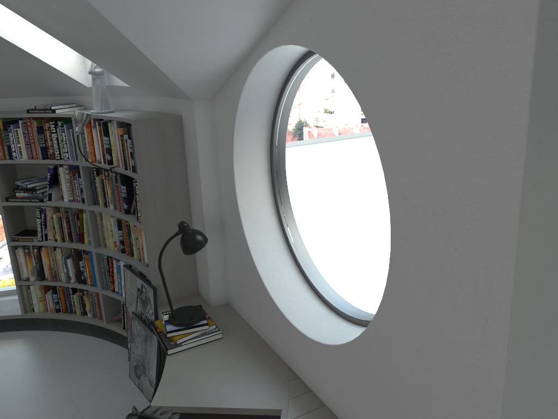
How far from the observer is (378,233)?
19.8m

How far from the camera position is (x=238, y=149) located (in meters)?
3.01

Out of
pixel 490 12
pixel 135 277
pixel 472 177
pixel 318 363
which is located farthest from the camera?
pixel 135 277

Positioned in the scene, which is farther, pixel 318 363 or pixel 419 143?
pixel 318 363

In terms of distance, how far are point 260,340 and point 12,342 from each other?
275cm

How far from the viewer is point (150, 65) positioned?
2.53m

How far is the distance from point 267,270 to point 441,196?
5.35 feet

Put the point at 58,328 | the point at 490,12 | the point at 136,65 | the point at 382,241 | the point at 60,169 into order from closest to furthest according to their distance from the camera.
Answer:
the point at 490,12 < the point at 136,65 < the point at 60,169 < the point at 58,328 < the point at 382,241

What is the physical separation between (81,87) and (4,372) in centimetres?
245

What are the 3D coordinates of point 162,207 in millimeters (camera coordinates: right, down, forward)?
(-831, 89, 3435)

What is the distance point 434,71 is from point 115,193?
3.02 m

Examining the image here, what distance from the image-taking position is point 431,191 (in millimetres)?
1568

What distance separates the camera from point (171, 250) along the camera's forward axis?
3541 millimetres

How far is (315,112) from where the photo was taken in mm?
29212

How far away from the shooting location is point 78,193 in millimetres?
4137

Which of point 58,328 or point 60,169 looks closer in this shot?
point 60,169

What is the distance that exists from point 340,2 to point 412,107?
541 mm

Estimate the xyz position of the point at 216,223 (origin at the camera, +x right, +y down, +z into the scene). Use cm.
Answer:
(-44, 20, 337)

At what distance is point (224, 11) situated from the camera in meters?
2.06

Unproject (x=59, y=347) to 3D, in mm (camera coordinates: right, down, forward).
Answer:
(-1972, 1369, 4332)

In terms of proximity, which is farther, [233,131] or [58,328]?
[58,328]

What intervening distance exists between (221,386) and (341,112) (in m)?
27.8

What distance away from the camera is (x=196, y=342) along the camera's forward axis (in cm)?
302
